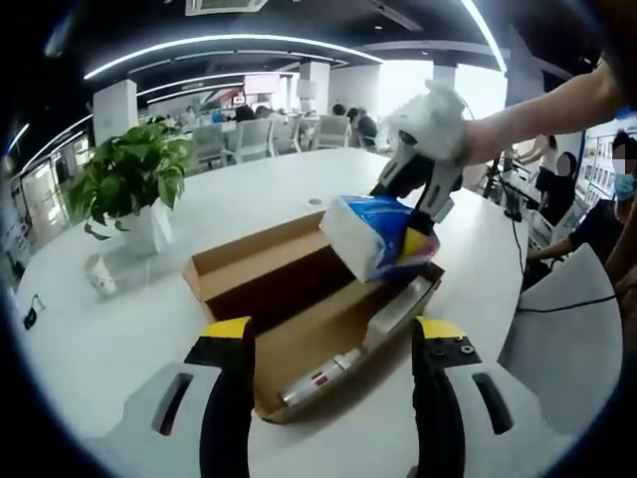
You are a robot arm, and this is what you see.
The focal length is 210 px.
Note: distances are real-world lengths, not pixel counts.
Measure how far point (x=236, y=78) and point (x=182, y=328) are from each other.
677.3 cm

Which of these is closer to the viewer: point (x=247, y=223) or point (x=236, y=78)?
point (x=247, y=223)

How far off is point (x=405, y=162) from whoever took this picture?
23.7 cm

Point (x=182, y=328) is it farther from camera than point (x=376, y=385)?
yep

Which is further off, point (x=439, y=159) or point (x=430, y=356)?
point (x=439, y=159)

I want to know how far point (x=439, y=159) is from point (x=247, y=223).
46.1 cm

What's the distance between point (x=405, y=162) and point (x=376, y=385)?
28.6 cm

